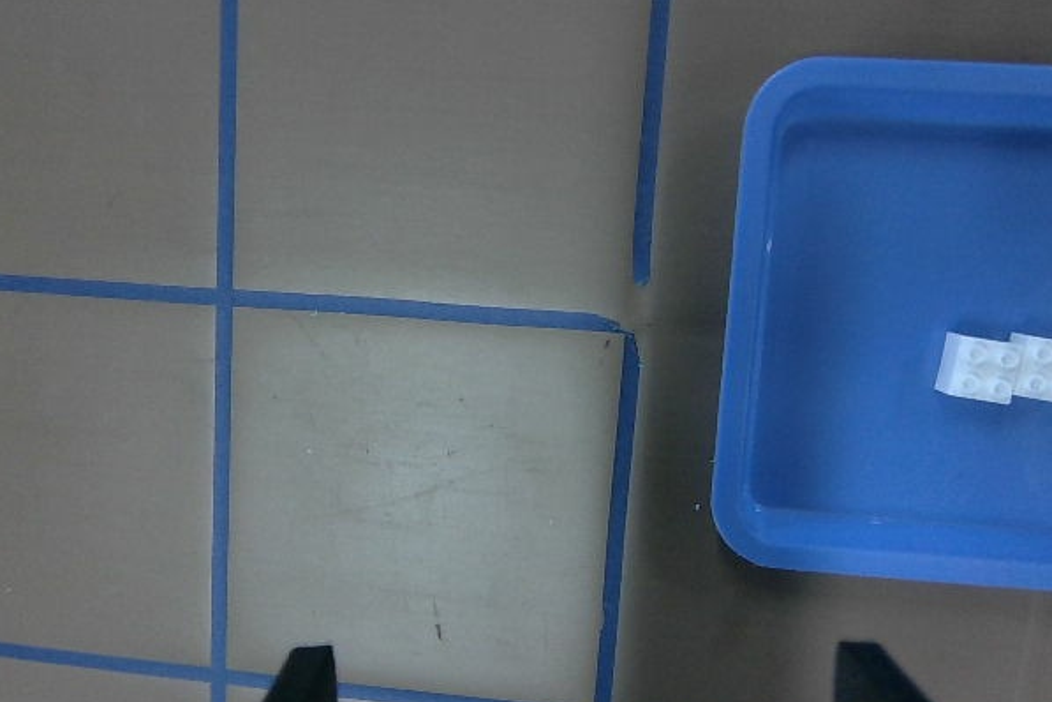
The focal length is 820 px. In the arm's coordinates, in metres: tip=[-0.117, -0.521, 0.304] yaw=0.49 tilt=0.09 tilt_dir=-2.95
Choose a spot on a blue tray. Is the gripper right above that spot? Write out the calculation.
Blue tray: pixel (911, 205)
Going straight down, the gripper lands at: (597, 411)
Offset right in the image ≈ 0.170 m
Offset up in the image ≈ 0.111 m
Image right, in the arm's axes = (cos(yaw), sin(yaw)) = (cos(0.49), sin(0.49)) = (0.882, 0.471)
Image up, in the arm's axes = (-sin(yaw), cos(yaw)) = (-0.471, 0.882)
Move = offset right · image right + offset up · image up = 0.170 · (0.882, 0.471) + 0.111 · (-0.471, 0.882) = (0.098, 0.178) m
Goal = tip + move = (-0.117, -0.521) + (0.098, 0.178) = (-0.019, -0.343) m
Distance to move = √(0.098² + 0.178²) = 0.203 m
Lined up (within 0.02 m)? 0.203 ≥ 0.02, so no
